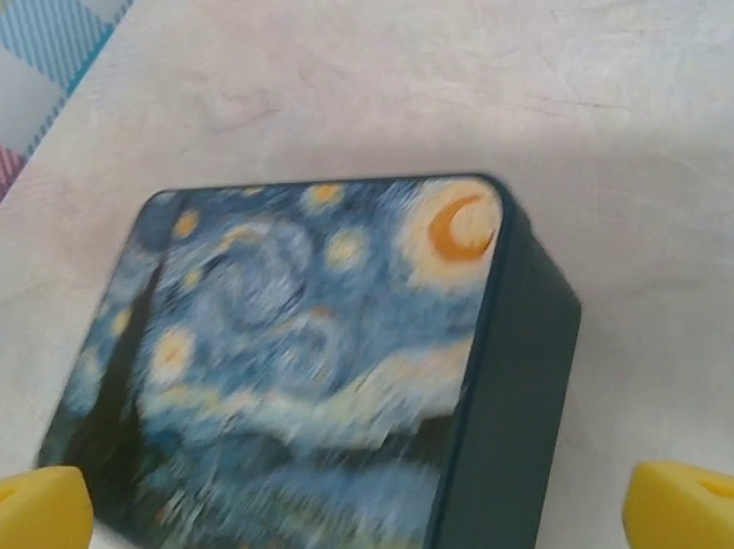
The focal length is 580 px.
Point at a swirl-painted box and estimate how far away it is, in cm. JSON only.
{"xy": [312, 406], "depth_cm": 15.8}
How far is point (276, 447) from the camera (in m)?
0.16
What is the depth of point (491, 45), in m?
0.28
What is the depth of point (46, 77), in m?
0.62
